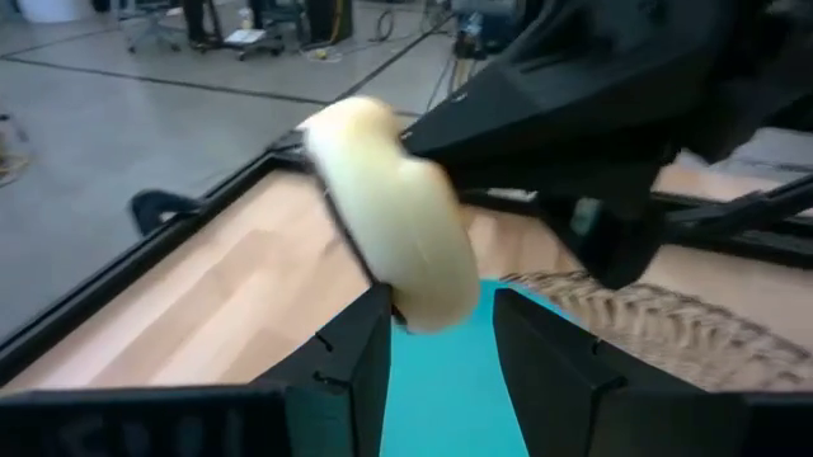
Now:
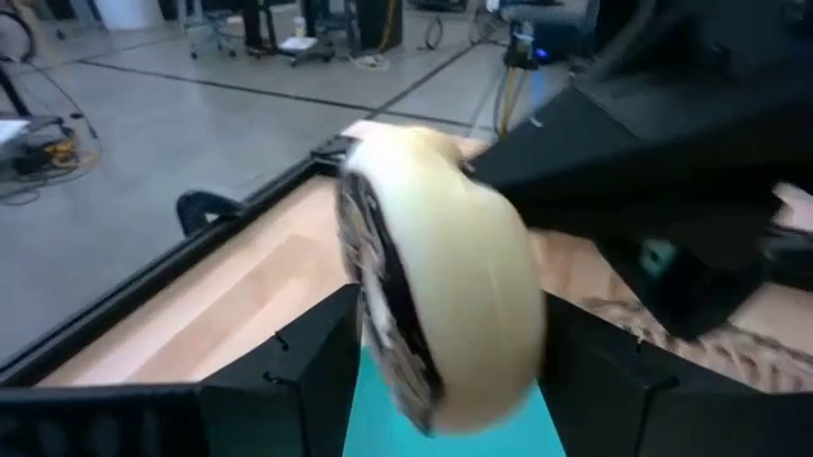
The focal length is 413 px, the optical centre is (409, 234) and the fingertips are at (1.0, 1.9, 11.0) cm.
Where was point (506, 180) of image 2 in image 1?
[433, 148]
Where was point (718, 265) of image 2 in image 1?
[624, 216]
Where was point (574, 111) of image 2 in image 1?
[492, 87]
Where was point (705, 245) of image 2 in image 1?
[611, 197]
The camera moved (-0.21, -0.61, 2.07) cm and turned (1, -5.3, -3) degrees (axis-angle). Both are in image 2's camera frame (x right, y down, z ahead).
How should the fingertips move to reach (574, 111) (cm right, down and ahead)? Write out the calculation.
In image 1: (492, 87)
Lens distortion: small
With the camera's turn undone = (492, 87) rotated by (-1, 5.3, 3) degrees = (540, 97)
Parallax in x = 540 - 574 = -34 px
Pixels from centre = 540 - 409 = 131 px
Depth = (focal length * move right - pixels from centre * move ahead) / parallax = (413 * (-0.21) - 131 * 2.07) / (-34) = (-86.73 - 271.17) / (-34) = -357.9 / (-34) = 10.5 cm
Right of the camera = (x - centre x) * depth / focal length = (574 - 409) * 10.5 / 413 = 4.2 cm
Down from the camera = (y - centre y) * depth / focal length = (111 - 234) * 10.5 / 413 = -3.1 cm
From the fingertips = (right, down, depth) - fingertips = (4.2, -3.1, 10.5) - (1.0, 1.9, 11.0) = (3.2, -5.0, -0.5) cm
If I closed now, would that point be between the fingertips? no
